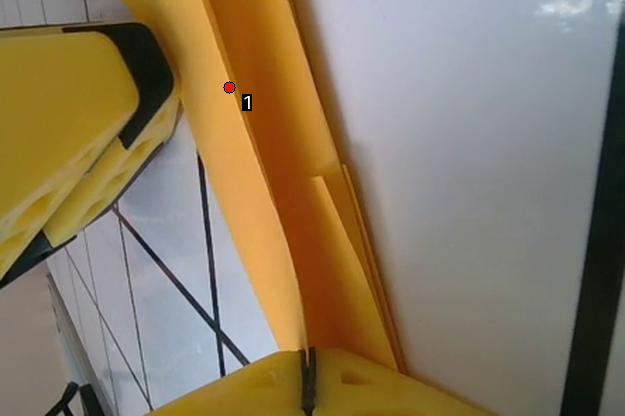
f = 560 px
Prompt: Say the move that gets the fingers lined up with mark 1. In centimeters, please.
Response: 1.3 cm left and 4.5 cm up, then it's aligned.

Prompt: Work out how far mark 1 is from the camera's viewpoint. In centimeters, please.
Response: Around 9.0 cm.

